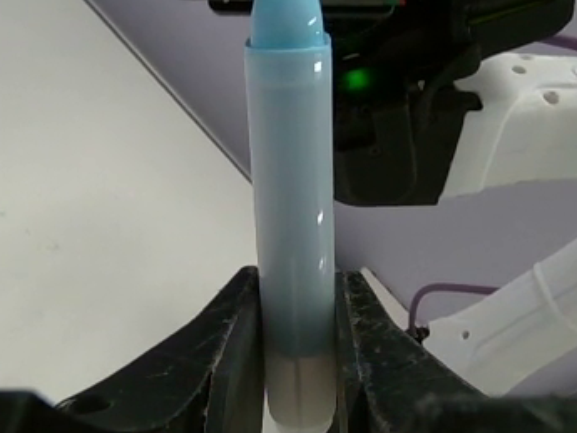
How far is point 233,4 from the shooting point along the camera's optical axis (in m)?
0.17

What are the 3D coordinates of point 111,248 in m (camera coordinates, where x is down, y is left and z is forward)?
(0.025, 0.142, 0.535)

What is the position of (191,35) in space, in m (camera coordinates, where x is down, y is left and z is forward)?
(-0.214, 0.114, 0.781)

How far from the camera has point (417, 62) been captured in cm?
27.0

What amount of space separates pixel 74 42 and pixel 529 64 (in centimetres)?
50.6

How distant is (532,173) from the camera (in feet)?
1.03

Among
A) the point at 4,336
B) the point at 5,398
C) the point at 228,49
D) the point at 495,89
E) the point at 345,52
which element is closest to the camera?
the point at 5,398

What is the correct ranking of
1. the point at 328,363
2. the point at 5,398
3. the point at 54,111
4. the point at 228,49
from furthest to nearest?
the point at 228,49, the point at 54,111, the point at 328,363, the point at 5,398

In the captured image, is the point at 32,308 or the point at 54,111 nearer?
the point at 32,308

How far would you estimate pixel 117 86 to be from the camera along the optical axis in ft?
2.24

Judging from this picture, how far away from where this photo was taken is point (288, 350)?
121mm

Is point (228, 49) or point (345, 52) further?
point (228, 49)

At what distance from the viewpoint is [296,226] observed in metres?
0.12

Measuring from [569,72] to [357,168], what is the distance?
0.395 feet

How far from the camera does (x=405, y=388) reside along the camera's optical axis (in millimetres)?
80

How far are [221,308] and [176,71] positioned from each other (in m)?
0.73

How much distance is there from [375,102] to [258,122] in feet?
0.53

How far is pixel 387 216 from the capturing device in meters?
0.79

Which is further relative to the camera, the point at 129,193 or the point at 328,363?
the point at 129,193

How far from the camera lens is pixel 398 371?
0.09m

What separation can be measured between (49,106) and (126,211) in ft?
0.38

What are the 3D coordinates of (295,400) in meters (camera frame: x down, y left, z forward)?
(0.037, -0.001, 0.131)

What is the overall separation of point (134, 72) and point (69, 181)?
0.22 metres
